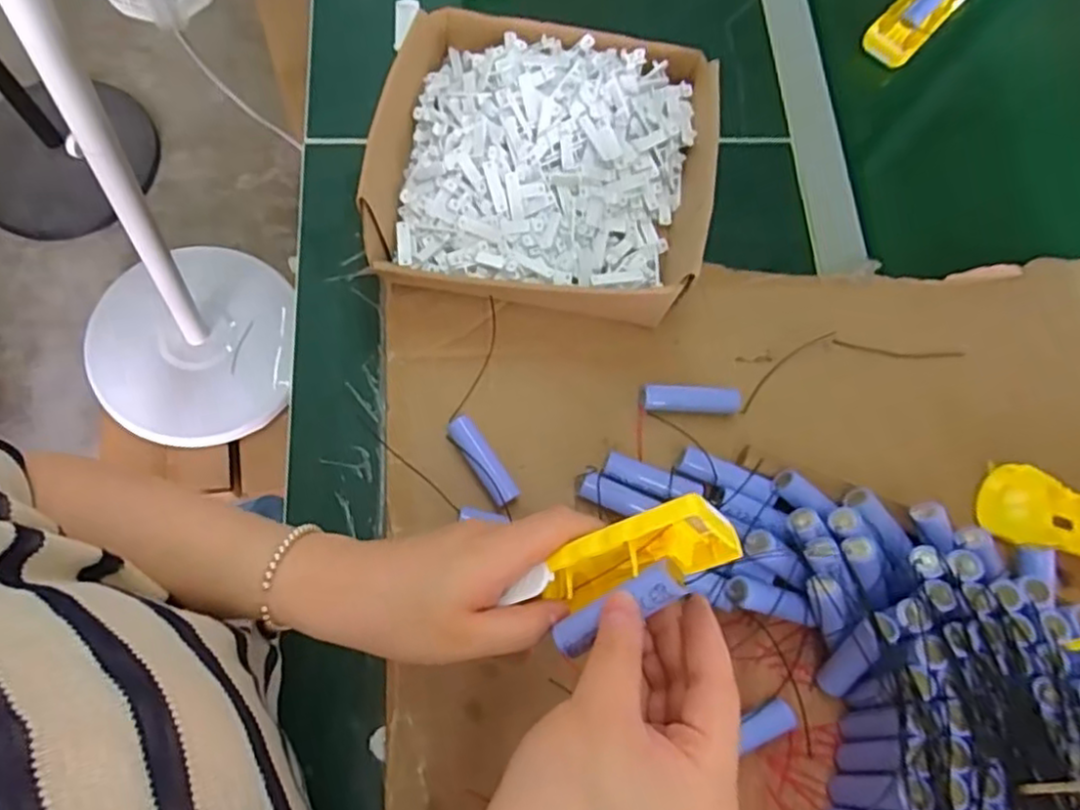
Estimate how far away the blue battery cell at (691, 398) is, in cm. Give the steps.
Endpoints: (638, 398), (742, 402)
Actual size ≈ 7.2 cm
Size in pixels = √((742 − 638)² + (402 − 398)²) = 104 px
Focal length ≈ 690 px
Depth = focal length × actual size / size in pixels = 690 × 7.2 / 104 = 47.8 cm
